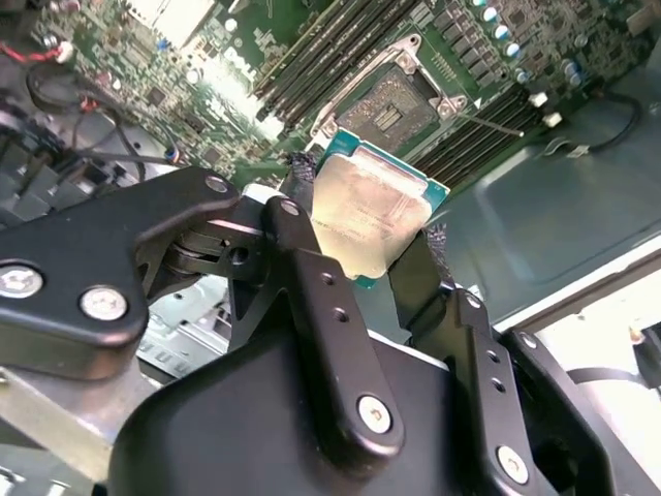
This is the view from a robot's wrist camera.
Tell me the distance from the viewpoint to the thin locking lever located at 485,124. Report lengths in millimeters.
306
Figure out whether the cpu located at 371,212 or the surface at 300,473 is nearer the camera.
surface at 300,473
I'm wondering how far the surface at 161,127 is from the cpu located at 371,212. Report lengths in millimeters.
238
